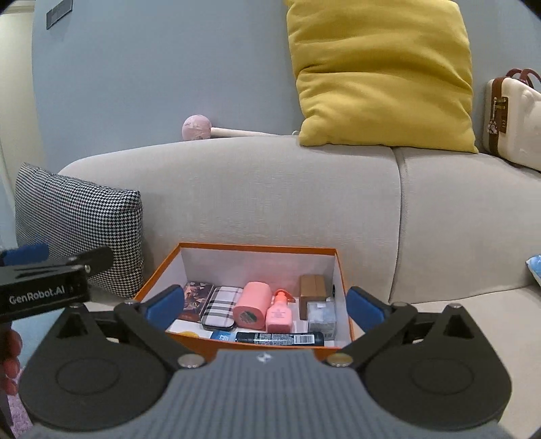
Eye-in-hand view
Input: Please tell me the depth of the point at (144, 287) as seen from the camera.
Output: 0.337 metres.
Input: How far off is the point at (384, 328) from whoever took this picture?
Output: 0.070 metres.
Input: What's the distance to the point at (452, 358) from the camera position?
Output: 0.048 metres.
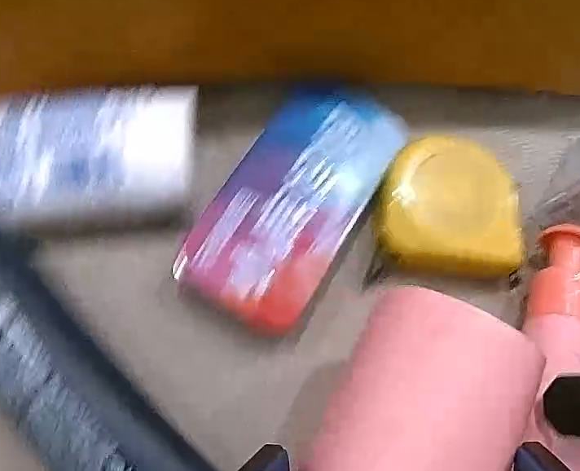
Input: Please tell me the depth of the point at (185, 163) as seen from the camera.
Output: 0.184 metres.
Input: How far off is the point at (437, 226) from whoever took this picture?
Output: 0.201 metres.
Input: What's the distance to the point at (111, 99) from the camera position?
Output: 0.191 metres.
